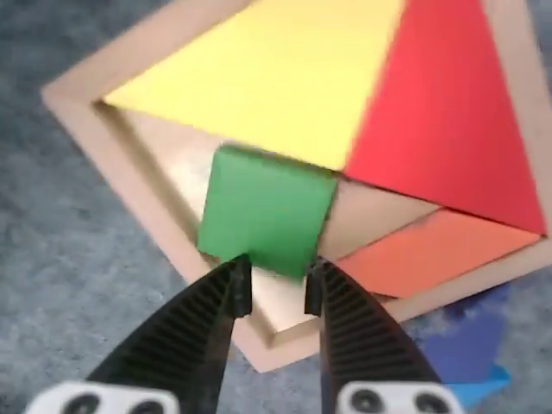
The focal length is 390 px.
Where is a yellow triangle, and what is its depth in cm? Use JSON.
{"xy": [267, 78], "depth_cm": 10.2}
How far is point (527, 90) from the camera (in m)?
0.108
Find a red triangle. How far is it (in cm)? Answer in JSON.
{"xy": [439, 112], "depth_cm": 10.8}
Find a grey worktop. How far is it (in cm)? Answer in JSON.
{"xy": [52, 259], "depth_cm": 13.5}
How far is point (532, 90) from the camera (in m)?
0.108
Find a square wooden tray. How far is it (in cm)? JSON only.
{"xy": [129, 172], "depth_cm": 11.5}
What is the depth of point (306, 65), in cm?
10.1
